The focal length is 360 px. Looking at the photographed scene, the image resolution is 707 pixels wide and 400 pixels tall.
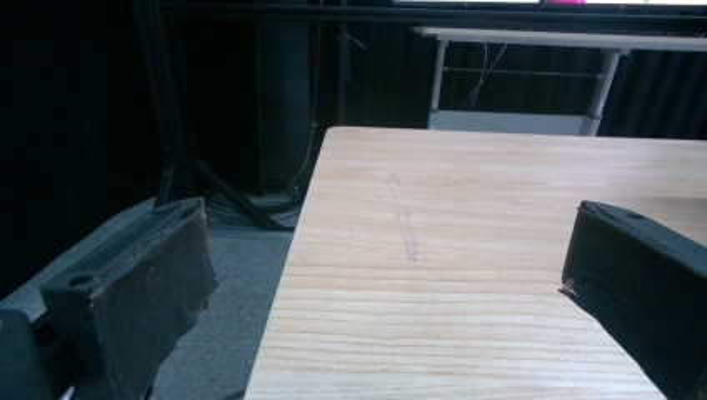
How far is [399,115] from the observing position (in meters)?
1.277

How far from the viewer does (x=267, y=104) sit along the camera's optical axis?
119.4 cm

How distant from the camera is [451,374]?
0.518 feet

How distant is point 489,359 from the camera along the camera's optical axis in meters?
0.165

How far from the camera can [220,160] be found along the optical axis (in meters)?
1.272

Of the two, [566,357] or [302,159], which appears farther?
[302,159]

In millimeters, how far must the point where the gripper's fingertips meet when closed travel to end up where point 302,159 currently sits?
1202

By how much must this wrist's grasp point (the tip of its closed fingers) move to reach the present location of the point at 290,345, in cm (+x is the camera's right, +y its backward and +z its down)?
(-3.9, -5.4, 6.0)

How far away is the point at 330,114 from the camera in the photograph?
1.248 metres

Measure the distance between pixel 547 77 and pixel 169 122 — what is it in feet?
3.916

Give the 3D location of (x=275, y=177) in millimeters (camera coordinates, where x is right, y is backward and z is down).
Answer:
(-282, -1313, -83)

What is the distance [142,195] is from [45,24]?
49.4 cm

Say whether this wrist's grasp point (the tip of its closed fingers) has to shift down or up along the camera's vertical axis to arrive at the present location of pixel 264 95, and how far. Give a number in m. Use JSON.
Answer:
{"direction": "up", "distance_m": 0.349}

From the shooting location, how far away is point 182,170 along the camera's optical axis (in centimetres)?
93.1

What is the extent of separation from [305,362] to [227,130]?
1178mm

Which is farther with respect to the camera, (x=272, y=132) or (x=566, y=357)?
(x=272, y=132)

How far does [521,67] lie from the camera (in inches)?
48.07

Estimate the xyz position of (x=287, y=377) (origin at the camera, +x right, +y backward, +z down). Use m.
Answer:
(-0.028, -0.153, 0.075)

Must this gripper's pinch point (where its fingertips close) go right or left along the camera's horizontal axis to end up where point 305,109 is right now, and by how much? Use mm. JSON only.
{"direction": "left", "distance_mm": 170}

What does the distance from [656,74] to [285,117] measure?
50.41 inches

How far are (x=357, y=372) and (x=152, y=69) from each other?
89.0 cm

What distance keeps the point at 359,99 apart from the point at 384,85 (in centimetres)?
9.6

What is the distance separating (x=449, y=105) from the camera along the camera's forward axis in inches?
50.54

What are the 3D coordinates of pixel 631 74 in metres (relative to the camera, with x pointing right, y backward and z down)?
(0.961, -1.243, -0.437)
